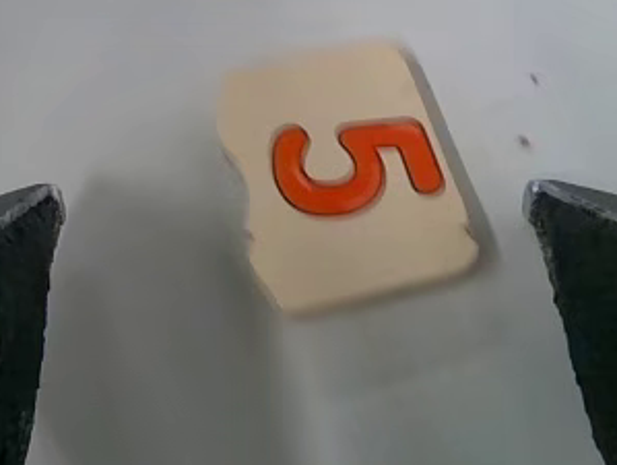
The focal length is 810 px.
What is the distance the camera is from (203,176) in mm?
106

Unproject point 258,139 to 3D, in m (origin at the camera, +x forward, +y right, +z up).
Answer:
(0.108, -0.007, 0.013)

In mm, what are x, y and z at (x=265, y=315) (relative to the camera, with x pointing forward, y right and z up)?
(100, -5, -10)

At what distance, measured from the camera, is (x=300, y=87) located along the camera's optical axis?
112 millimetres

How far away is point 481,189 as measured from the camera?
4.21 inches

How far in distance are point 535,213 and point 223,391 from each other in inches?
1.72

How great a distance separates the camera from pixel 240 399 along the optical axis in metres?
0.10

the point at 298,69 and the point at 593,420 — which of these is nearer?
the point at 593,420

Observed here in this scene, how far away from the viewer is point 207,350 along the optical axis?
98 millimetres

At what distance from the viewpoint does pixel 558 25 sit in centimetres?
11.8

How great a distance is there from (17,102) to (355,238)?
5.2cm

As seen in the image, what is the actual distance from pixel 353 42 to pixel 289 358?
47mm

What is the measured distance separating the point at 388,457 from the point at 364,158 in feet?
0.12

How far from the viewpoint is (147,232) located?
0.338 ft

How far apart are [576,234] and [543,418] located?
0.071ft

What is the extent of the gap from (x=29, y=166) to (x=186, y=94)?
2.4cm

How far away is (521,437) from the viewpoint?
0.09m

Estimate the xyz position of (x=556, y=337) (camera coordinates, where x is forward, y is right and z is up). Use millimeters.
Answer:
(99, 29, -12)

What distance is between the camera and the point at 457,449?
0.308ft
